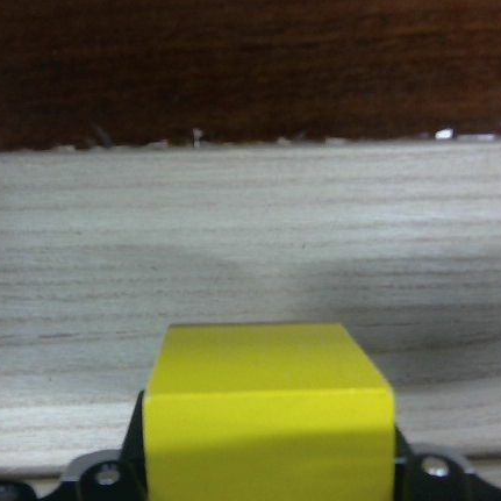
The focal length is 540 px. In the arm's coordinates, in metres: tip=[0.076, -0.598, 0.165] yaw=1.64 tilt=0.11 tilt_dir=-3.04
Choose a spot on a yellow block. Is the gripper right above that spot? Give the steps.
Yellow block: pixel (262, 413)
Going straight down, the gripper lands at: (254, 417)
Offset right in the image ~ -0.001 m
Offset up in the image ~ 0.020 m
Image right, in the arm's axes = (cos(yaw), sin(yaw)) = (cos(1.64), sin(1.64)) = (-0.069, 0.998)
Image up, in the arm's axes = (-sin(yaw), cos(yaw)) = (-0.998, -0.069)
Move = offset right * image right + offset up * image up = -0.001 * (-0.069, 0.998) + 0.020 * (-0.998, -0.069) = (-0.020, -0.002) m
Goal = tip + move = (0.076, -0.598) + (-0.020, -0.002) = (0.056, -0.600) m
Length of the move = sqrt((-0.020)**2 + (-0.002)**2) = 0.02010 m
Lined up (within 0.02 m)? 0.02010 >= 0.02, so no
